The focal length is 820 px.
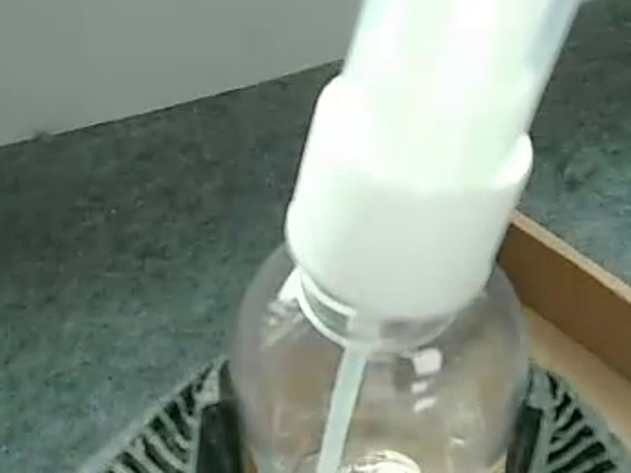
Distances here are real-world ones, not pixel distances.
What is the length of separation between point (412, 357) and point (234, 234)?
26.9cm

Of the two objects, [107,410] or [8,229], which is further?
[8,229]

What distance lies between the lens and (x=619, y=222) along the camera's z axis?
34.7cm

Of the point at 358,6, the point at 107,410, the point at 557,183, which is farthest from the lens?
the point at 358,6

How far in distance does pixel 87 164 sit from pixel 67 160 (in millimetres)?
11

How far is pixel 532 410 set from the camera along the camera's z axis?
0.377ft

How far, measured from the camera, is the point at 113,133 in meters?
0.418

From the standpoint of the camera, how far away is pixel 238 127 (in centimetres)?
41.1

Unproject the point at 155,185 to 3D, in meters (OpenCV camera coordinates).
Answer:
(-0.076, -0.024, 0.393)

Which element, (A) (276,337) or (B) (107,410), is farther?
(B) (107,410)

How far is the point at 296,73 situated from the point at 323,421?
1.114 ft

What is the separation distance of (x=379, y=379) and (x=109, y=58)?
33.2cm

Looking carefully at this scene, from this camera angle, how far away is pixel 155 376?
32.9 cm

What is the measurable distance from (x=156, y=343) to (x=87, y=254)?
0.201 feet

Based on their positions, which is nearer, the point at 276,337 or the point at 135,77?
the point at 276,337

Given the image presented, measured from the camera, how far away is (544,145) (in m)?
0.379

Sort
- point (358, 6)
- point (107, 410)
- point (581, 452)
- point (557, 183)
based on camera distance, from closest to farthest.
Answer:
point (581, 452) < point (107, 410) < point (557, 183) < point (358, 6)

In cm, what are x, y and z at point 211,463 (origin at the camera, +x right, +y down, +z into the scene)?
(-1.4, 3.0, 10.9)

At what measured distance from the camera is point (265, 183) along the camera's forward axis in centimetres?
38.5

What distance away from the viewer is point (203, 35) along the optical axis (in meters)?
0.403

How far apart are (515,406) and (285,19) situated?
0.322 meters

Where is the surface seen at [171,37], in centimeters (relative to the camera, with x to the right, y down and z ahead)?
(-6.9, -9.6, 39.9)

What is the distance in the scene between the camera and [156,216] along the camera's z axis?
0.380 m
